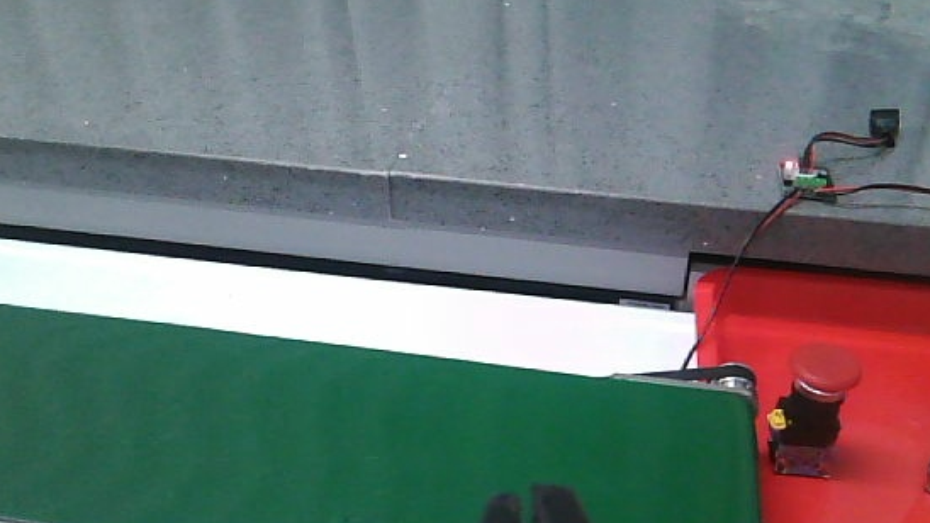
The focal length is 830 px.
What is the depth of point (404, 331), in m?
0.605
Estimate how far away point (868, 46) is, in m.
0.834
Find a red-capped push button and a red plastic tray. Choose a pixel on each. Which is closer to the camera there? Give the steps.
Red-capped push button: at (827, 372), depth ≈ 45.3 cm
Red plastic tray: at (918, 335), depth ≈ 60.1 cm
Comparison: 45.3 < 60.1
Answer: red-capped push button
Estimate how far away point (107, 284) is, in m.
0.646
